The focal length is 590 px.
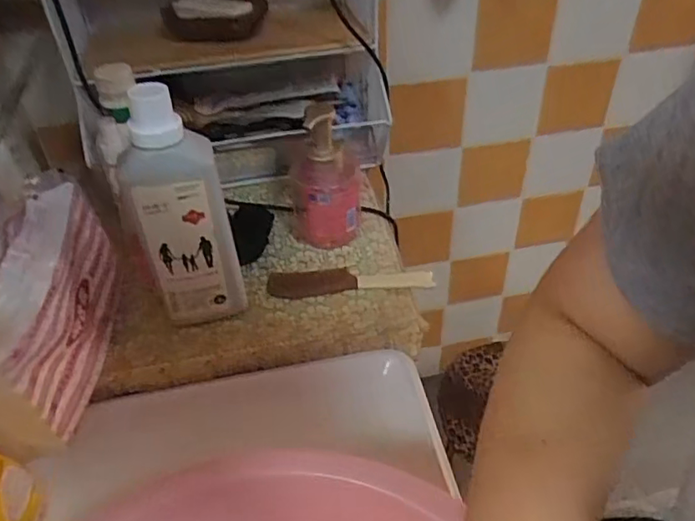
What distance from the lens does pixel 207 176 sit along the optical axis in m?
0.590

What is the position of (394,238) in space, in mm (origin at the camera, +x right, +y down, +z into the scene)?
(68, -32, 846)

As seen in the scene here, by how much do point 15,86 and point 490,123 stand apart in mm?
841

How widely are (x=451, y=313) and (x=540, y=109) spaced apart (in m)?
0.556

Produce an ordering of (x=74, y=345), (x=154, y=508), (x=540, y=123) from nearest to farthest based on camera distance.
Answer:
1. (x=154, y=508)
2. (x=74, y=345)
3. (x=540, y=123)

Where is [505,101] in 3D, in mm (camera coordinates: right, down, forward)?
(307, -308, 1140)

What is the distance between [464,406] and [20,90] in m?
0.904

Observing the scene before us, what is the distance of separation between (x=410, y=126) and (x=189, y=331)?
60.4 cm

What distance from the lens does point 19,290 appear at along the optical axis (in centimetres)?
50.2

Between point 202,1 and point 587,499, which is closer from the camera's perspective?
point 587,499

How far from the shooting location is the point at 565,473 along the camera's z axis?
282 mm

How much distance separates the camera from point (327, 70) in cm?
89.4

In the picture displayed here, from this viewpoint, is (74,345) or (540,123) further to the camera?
(540,123)

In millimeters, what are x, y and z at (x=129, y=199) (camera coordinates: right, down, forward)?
(-210, -58, 566)

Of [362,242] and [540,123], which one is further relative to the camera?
[540,123]

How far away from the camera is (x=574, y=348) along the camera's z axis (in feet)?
1.029

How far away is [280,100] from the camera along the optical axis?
0.945m

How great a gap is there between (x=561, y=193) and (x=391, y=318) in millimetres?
782

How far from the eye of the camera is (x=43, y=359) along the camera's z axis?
53.3 cm

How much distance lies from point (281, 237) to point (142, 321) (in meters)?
0.215

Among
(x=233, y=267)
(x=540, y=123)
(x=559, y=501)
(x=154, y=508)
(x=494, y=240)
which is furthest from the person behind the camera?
(x=494, y=240)

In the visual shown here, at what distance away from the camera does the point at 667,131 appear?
249 millimetres

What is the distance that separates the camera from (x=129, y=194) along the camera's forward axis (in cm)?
56.0
